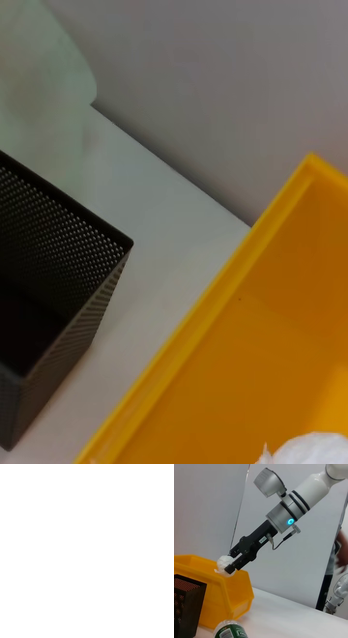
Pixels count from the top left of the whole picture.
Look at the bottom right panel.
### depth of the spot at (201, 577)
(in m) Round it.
0.48 metres

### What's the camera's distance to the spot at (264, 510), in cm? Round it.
91 centimetres

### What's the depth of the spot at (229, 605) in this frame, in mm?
461 millimetres

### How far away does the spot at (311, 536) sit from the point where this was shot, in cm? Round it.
86 centimetres

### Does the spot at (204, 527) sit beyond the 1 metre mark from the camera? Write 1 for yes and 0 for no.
0

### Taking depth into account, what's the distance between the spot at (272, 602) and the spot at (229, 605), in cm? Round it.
35 centimetres

